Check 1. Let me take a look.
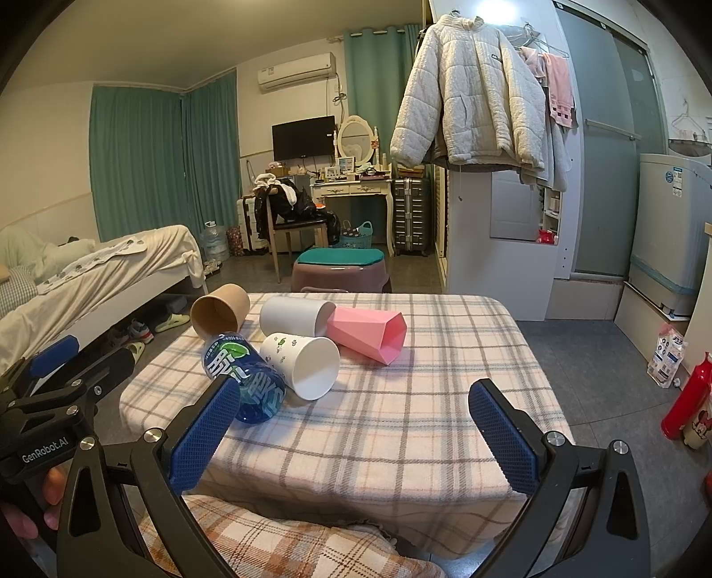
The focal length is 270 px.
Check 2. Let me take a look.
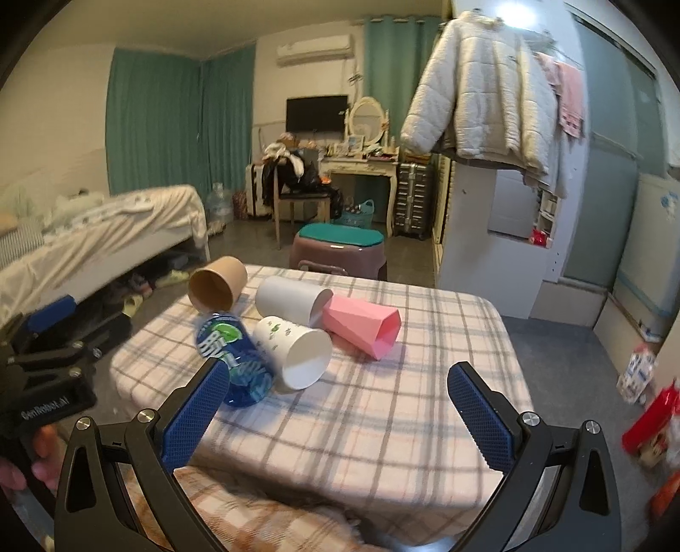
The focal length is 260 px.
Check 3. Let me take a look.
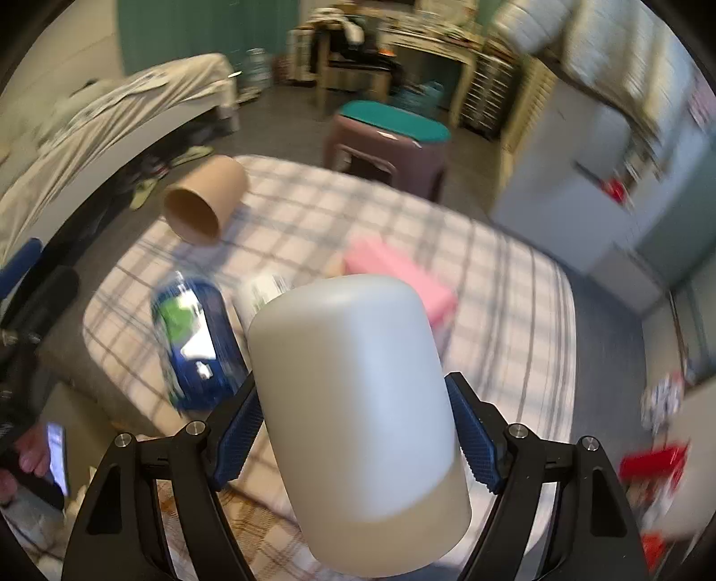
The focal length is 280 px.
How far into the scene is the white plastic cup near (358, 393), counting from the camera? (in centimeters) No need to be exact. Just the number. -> 8
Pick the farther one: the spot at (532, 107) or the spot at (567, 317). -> spot at (532, 107)
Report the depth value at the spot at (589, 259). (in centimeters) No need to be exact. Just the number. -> 101
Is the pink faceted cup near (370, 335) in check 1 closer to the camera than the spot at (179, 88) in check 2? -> yep
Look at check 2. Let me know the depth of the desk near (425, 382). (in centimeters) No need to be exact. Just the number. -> 29
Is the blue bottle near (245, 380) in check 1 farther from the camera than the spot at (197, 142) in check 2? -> nope
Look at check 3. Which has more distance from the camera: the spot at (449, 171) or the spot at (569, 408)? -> spot at (449, 171)
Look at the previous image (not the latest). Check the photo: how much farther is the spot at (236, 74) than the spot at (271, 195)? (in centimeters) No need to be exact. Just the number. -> 52
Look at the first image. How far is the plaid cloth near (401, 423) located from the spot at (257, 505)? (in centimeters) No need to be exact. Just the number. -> 20
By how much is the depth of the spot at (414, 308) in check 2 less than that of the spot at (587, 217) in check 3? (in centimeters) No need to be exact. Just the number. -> 43
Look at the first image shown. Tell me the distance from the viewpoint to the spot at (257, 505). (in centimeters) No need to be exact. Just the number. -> 23
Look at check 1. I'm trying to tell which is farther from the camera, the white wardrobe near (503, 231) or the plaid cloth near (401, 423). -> white wardrobe
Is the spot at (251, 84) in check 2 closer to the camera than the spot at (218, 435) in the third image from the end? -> nope
